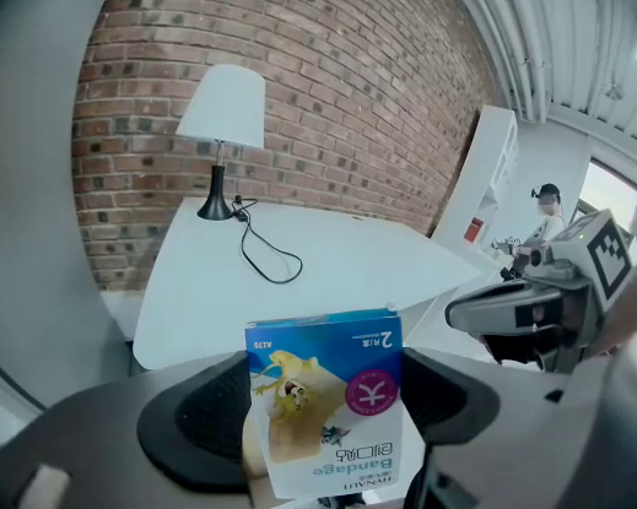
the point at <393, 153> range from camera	91 cm.
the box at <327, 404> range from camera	8 cm.
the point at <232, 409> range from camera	6 cm.
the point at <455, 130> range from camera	105 cm.
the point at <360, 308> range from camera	30 cm.
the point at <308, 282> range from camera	33 cm.
